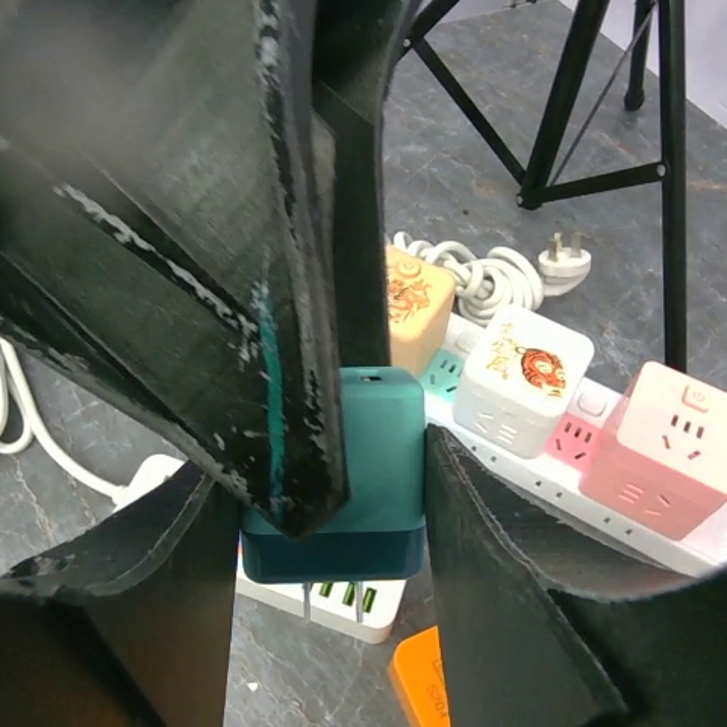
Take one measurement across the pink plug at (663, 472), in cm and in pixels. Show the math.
True size ≈ 7.9 cm
Opposite edges: (640, 522), (704, 385)
Size in the image = √((704 - 640)² + (522 - 385)²) = 151 px
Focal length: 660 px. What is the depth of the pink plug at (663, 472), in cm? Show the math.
Depth = focal length · true size / size in the image = 660 · 7.9 / 151 = 34.5 cm
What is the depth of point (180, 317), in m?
0.098
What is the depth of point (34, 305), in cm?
9.6
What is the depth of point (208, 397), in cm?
10.2
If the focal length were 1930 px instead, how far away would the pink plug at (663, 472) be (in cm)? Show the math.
Depth = focal length · true size / size in the image = 1930 · 7.9 / 151 = 101.0 cm
